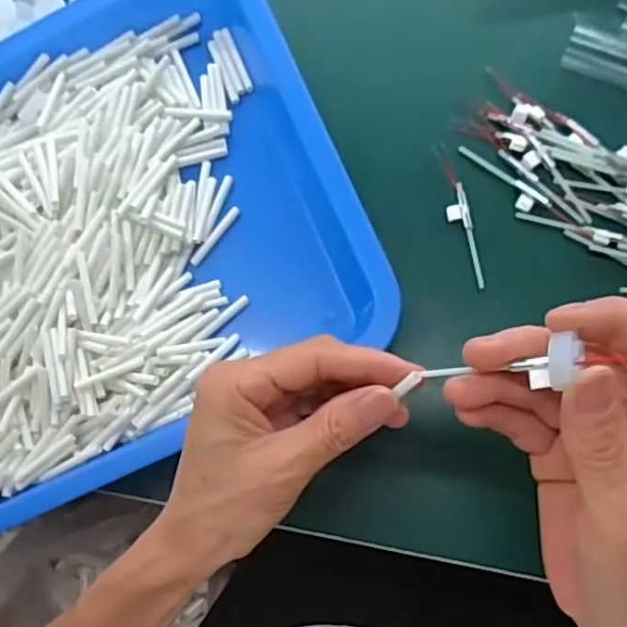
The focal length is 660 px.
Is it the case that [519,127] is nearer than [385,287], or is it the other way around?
[385,287]

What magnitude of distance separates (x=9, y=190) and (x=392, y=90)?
235 mm

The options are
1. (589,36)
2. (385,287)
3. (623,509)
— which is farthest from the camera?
(589,36)

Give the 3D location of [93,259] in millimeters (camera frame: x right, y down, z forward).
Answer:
(-124, -27, 374)

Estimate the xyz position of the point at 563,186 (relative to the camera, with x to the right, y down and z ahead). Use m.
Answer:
(0.132, -0.062, 0.381)

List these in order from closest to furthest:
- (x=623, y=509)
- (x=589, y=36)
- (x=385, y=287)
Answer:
(x=623, y=509) → (x=385, y=287) → (x=589, y=36)

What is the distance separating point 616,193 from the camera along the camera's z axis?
377mm

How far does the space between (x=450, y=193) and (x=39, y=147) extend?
235 millimetres

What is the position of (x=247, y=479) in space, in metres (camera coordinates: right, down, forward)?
(-0.027, 0.068, 0.256)

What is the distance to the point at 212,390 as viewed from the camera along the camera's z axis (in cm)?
26.6

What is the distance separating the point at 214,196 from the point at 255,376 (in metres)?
0.166

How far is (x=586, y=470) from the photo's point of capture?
0.743ft

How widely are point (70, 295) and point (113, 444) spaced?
87 mm

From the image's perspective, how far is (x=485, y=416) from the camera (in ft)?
0.849

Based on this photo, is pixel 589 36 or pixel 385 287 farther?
pixel 589 36

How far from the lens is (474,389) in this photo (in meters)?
0.250

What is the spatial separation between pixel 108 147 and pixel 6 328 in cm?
11.9

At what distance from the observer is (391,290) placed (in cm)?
34.8

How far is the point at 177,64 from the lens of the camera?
42.0 centimetres

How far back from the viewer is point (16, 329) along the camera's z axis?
0.361 metres

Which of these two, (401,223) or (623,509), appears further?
(401,223)

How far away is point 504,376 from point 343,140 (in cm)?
23.1

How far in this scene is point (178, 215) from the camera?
1.288 ft
